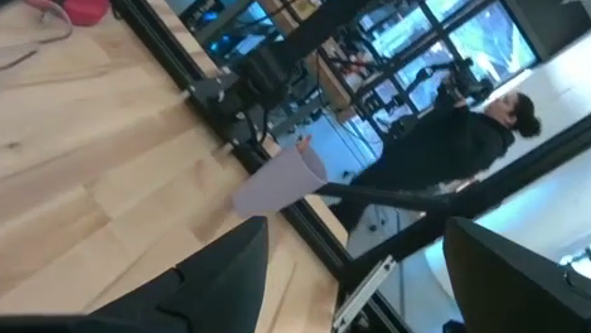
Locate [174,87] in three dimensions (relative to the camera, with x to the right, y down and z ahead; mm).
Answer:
(-192, -127, 668)

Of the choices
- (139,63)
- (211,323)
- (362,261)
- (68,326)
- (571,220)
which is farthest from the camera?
(571,220)

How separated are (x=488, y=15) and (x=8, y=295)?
4.560 meters

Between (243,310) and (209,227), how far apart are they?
1.512 feet

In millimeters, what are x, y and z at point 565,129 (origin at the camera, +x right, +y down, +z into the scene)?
(405, -56, 578)

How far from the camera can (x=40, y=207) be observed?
365 millimetres

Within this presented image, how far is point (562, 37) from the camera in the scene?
385.8cm

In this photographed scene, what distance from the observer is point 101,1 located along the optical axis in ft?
1.886

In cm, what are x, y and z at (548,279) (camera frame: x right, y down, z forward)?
(4.5, 2.0, 6.8)

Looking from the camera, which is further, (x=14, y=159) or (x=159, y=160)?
(x=159, y=160)

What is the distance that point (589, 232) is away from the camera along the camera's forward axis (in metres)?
3.577

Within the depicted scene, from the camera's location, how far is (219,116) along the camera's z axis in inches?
26.49

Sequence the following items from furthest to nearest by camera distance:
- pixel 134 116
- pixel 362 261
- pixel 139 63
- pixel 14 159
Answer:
pixel 362 261, pixel 139 63, pixel 134 116, pixel 14 159

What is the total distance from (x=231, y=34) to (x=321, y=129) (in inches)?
48.23

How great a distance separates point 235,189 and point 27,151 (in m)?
0.294

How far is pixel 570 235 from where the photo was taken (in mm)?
3638

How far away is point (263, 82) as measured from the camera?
64.1cm

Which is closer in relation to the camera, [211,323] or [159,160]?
[211,323]

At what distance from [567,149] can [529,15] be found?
4.158 meters

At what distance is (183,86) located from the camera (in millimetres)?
678

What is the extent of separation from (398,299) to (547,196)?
1879mm

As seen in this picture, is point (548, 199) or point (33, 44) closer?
point (33, 44)

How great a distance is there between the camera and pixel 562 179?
370.8 cm
